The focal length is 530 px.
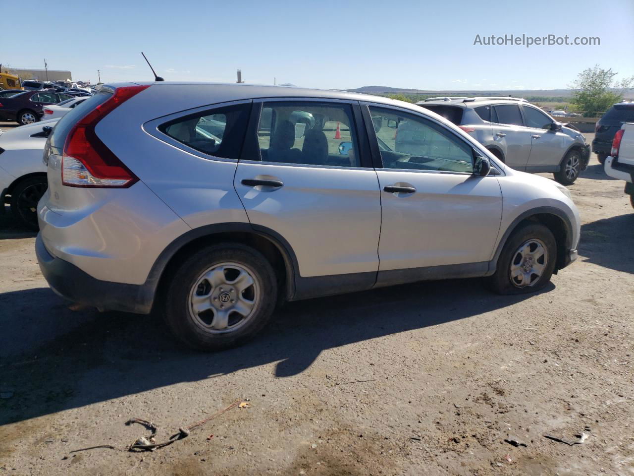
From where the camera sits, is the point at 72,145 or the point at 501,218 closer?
the point at 72,145

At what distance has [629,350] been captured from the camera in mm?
4121

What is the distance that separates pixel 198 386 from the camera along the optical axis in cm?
340

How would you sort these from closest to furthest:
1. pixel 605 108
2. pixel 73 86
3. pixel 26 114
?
pixel 26 114 → pixel 605 108 → pixel 73 86

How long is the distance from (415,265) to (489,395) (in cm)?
136

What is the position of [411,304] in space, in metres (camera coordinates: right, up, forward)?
(0.88, -0.62, 4.92)

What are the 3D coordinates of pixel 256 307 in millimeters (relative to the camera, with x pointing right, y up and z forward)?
(-441, -510, 3898)

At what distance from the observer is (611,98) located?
34.5m

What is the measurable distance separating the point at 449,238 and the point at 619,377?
1.62 metres

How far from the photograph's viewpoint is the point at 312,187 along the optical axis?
3885mm

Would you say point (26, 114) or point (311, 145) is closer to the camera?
point (311, 145)

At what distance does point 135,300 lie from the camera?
3518 millimetres

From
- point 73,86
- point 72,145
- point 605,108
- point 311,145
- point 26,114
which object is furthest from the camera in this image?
point 73,86

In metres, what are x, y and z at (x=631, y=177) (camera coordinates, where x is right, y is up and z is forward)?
(4.88, 0.93, 8.25)

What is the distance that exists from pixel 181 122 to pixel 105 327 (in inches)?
68.4

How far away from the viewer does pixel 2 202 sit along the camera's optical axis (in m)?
6.96

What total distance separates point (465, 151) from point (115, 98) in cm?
293

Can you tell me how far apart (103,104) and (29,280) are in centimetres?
246

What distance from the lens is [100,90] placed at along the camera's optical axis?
3963 mm

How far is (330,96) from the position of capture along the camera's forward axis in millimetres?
4188

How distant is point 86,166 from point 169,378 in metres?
1.46

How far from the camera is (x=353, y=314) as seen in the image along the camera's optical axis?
465cm

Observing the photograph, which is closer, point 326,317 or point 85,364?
point 85,364
